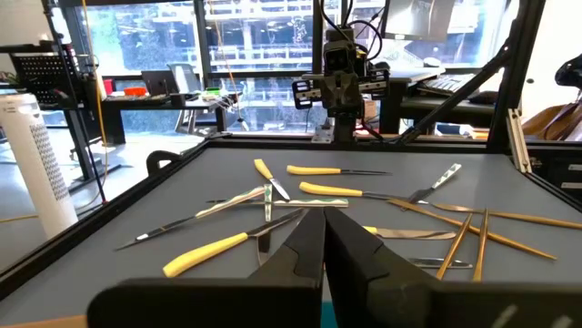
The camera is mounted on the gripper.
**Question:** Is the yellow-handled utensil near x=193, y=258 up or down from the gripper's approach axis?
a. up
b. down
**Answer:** b

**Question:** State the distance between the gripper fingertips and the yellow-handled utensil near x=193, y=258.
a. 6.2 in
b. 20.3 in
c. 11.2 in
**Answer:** c

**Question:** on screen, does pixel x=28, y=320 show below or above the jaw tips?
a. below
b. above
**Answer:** a

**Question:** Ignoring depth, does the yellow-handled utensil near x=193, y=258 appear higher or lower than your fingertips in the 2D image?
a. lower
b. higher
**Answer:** a

